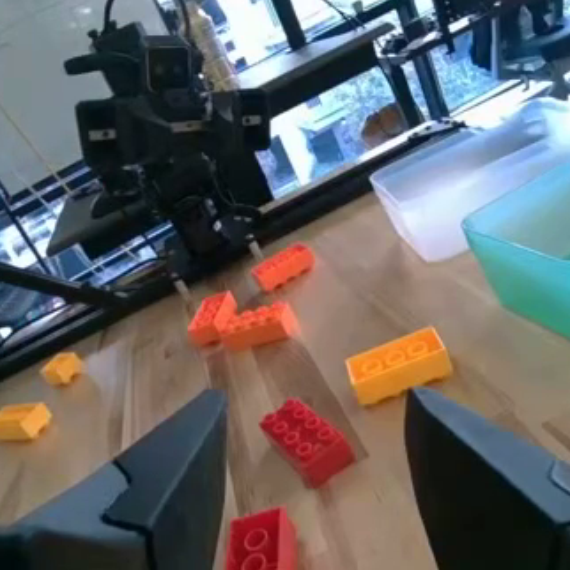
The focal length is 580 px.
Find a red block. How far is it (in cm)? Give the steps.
Pixel: (307, 441)
Edge pixels: (287, 458), (327, 423)
Apparent size = √((327 − 287)² + (458 − 423)²) = 53 px
Real size ≈ 3.3 cm
Depth = focal length × real size ÷ apparent size = 580 × 3.3 ÷ 53 = 36.1 cm
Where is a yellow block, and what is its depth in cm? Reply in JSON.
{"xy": [20, 420], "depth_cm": 55.4}
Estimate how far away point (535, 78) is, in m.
3.152
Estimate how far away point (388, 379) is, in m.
0.375
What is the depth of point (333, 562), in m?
0.293
